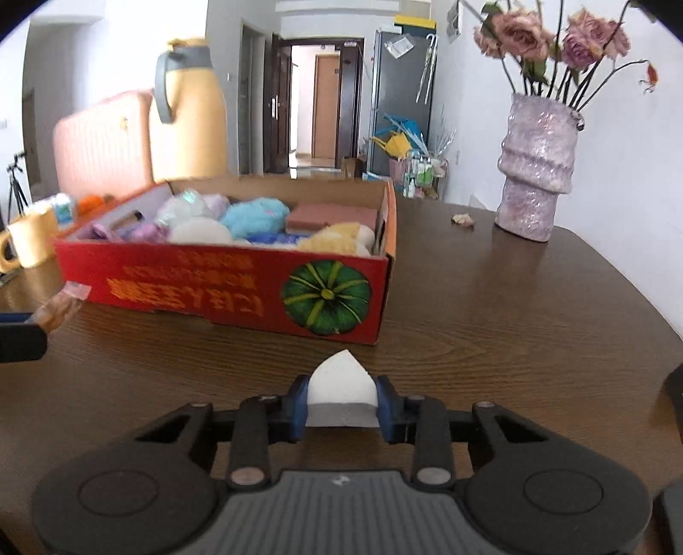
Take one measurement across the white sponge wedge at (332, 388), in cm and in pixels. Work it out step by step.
True size ≈ 2.8 cm
Edges: (306, 388), (376, 389)
Apparent size = sqrt((376 - 306)^2 + (389 - 388)^2) = 70 px
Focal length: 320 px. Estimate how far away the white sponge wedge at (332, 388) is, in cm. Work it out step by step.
Distance from the camera = focal length * true size / apparent size = 320 * 2.8 / 70 = 12.8 cm
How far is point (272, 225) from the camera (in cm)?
34.4
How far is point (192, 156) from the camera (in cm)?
42.1
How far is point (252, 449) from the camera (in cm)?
7.1
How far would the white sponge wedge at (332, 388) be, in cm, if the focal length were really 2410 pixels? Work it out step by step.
Distance from the camera = focal length * true size / apparent size = 2410 * 2.8 / 70 = 96.4 cm
